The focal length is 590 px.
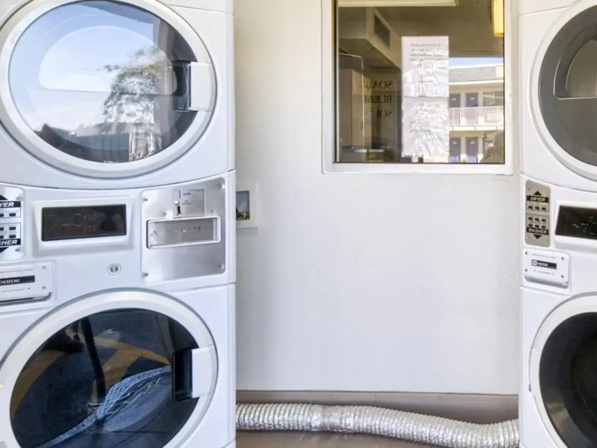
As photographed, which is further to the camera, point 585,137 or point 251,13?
point 251,13

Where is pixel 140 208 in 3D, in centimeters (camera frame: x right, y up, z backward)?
(-40, 4, -150)

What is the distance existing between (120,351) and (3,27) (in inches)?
32.8

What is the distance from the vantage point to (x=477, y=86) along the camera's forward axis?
2376 mm

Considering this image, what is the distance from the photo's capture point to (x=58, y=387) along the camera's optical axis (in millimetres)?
1470

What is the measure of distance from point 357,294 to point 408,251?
27 centimetres

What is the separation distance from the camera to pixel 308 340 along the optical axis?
2.46 m

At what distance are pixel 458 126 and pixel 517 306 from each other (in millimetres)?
764

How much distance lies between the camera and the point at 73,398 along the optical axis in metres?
1.49

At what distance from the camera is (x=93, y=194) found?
145cm

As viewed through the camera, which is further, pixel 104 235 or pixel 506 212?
pixel 506 212

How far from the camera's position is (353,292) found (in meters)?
2.44

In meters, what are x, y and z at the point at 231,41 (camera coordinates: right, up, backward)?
(-0.19, 0.51, -1.62)

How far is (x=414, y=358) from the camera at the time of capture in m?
2.43

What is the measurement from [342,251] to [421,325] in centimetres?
44

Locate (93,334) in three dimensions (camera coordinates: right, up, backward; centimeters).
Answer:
(-52, -28, -149)

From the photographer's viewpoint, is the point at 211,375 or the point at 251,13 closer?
the point at 211,375

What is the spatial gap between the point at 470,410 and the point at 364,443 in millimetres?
468

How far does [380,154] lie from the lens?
95.7 inches

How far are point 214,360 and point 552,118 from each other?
3.64ft

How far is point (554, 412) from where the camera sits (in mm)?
1598
